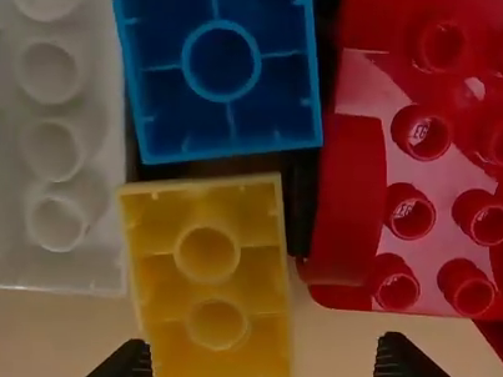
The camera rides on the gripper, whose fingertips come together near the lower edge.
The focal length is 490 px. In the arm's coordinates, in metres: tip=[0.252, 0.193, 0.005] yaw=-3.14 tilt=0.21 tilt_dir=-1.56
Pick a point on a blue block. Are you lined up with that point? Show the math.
Blue block: pixel (283, 126)
Where the gripper would land: (265, 343)
Error right in the image ≈ 0.004 m
Error up in the image ≈ 0.045 m
Image right, in the arm's axes = (cos(yaw), sin(yaw)) = (cos(-3.14), sin(-3.14)) = (-1.000, -0.002)
Image up, in the arm's axes = (-sin(yaw), cos(yaw)) = (0.002, -1.000)
Move = error right × image right + error up × image up = 0.004 × (-1.000, -0.002) + 0.045 × (0.002, -1.000) = (-0.004, -0.045) m
Target = tip + move = (0.252, 0.193) + (-0.004, -0.045) = (0.248, 0.148) m
Distance to move = √((-0.004)² + (-0.045)²) = 0.045 m
Lined up (within 0.02 m)? 0.045 ≥ 0.02, so no
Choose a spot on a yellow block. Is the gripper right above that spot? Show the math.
Yellow block: pixel (217, 285)
Where the gripper would land: (265, 343)
Error right in the image ≈ -0.009 m
Error up in the image ≈ 0.013 m
Image right, in the arm's axes = (cos(yaw), sin(yaw)) = (cos(-3.14), sin(-3.14)) = (-1.000, -0.002)
Image up, in the arm's axes = (-sin(yaw), cos(yaw)) = (0.002, -1.000)
Move = error right × image right + error up × image up = -0.009 × (-1.000, -0.002) + 0.013 × (0.002, -1.000) = (0.009, -0.013) m
Target = tip + move = (0.252, 0.193) + (0.009, -0.013) = (0.261, 0.180) m
Distance to move = √(0.009² + (-0.013)²) = 0.016 m
Lined up (within 0.02 m)? 0.016 < 0.02, so yes
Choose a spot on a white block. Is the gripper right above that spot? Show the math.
White block: pixel (15, 256)
Where the gripper would land: (265, 343)
Error right in the image ≈ -0.056 m
Error up in the image ≈ 0.014 m
Image right, in the arm's axes = (cos(yaw), sin(yaw)) = (cos(-3.14), sin(-3.14)) = (-1.000, -0.002)
Image up, in the arm's axes = (-sin(yaw), cos(yaw)) = (0.002, -1.000)
Move = error right × image right + error up × image up = -0.056 × (-1.000, -0.002) + 0.014 × (0.002, -1.000) = (0.056, -0.014) m
Target = tip + move = (0.252, 0.193) + (0.056, -0.014) = (0.308, 0.179) m
Distance to move = √(0.056² + (-0.014)²) = 0.058 m
Lined up (within 0.02 m)? 0.058 ≥ 0.02, so no
